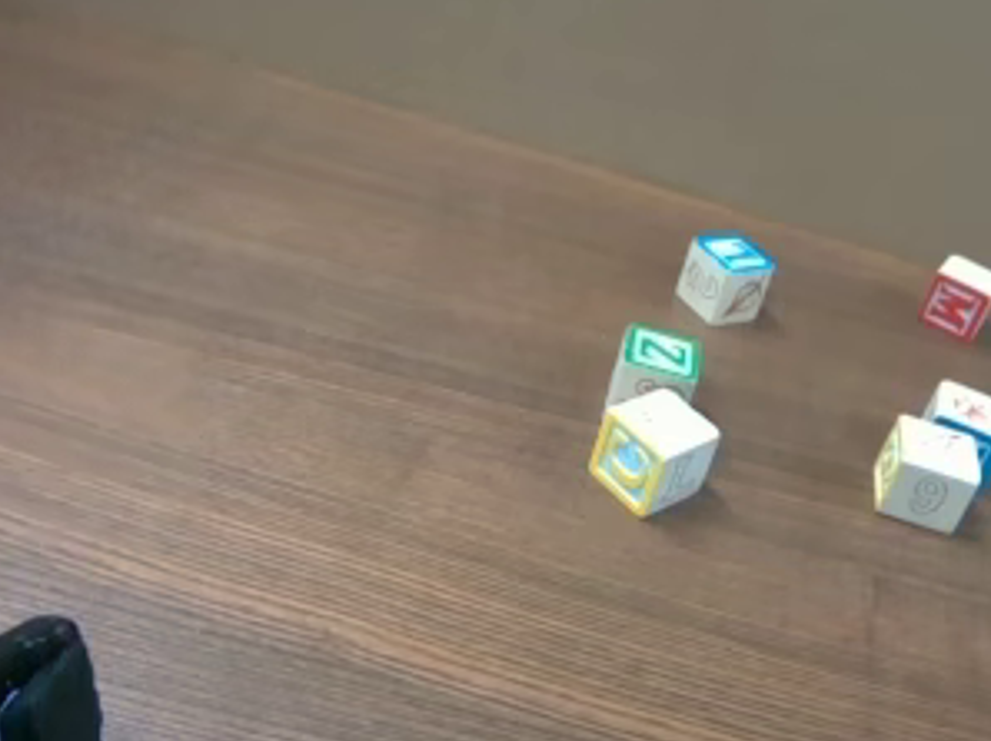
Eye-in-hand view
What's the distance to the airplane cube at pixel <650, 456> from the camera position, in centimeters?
Close to 36.8 cm.
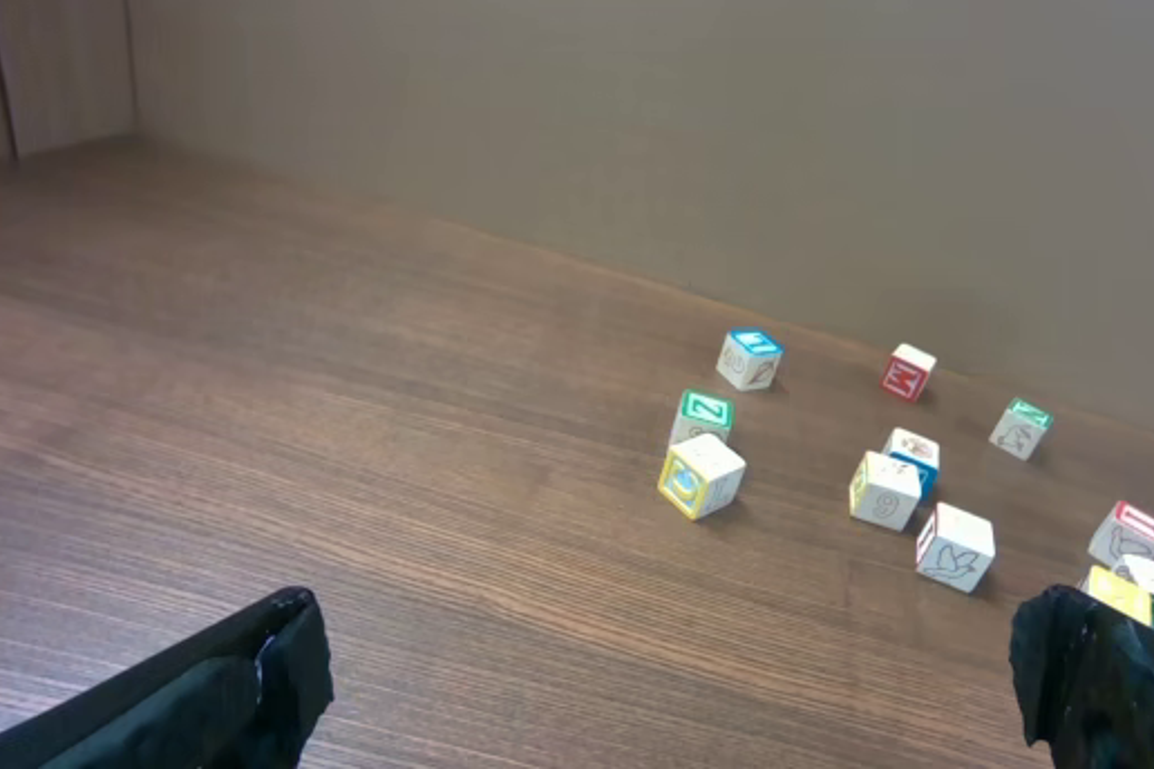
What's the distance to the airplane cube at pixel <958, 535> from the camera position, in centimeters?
Close to 37.5 cm.
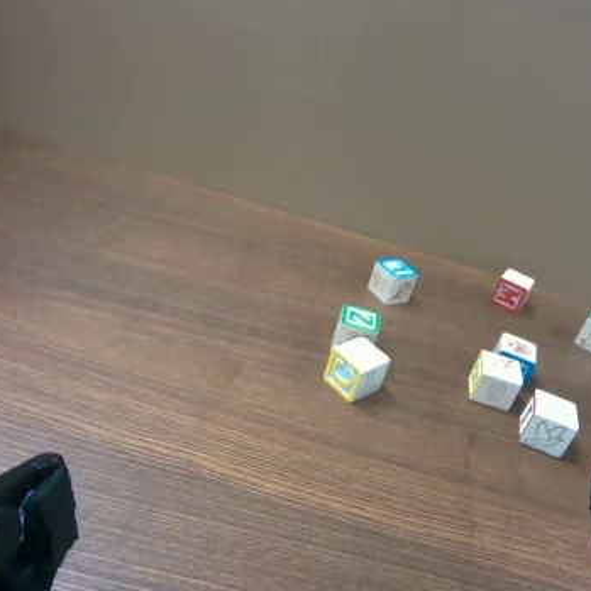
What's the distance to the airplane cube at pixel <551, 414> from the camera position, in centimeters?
Close to 37.5 cm.
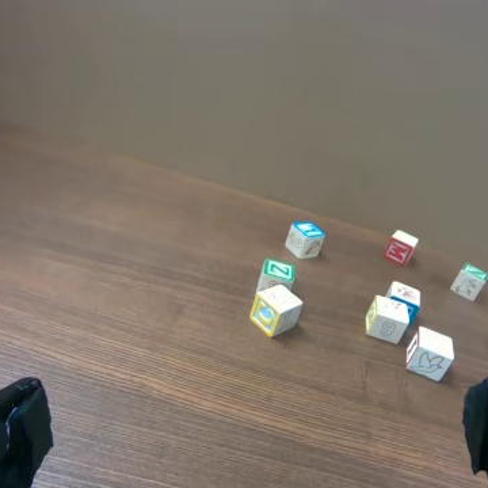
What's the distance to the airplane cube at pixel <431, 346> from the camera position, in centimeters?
Close to 37.4 cm.
